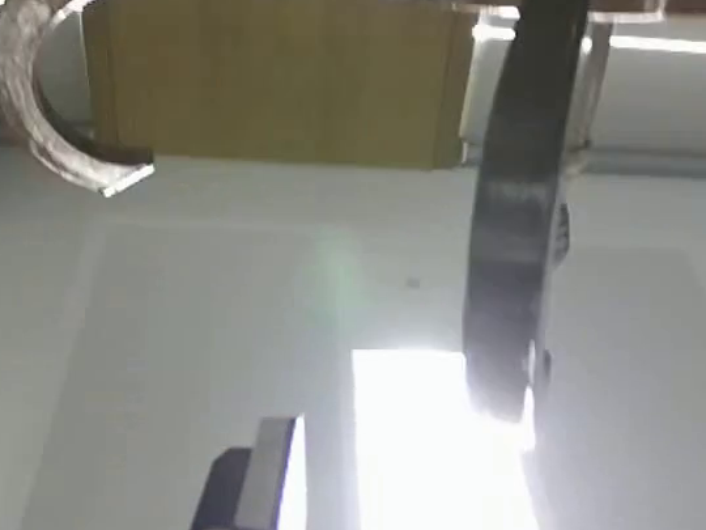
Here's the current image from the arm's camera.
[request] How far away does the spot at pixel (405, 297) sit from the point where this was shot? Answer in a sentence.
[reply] Seen from the camera, the spot at pixel (405, 297) lies at a depth of 56.8in.
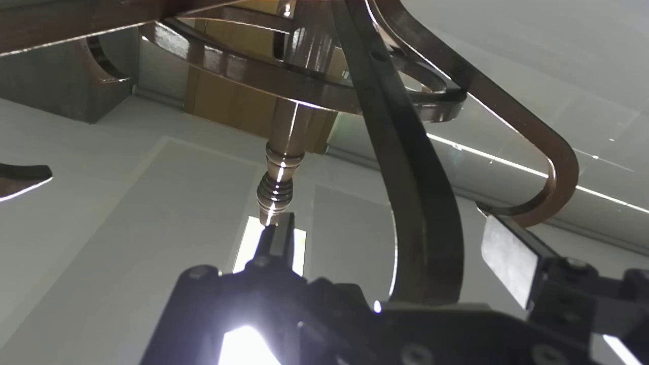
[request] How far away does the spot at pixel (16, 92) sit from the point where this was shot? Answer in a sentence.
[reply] Seen from the camera, the spot at pixel (16, 92) lies at a depth of 77.6in.
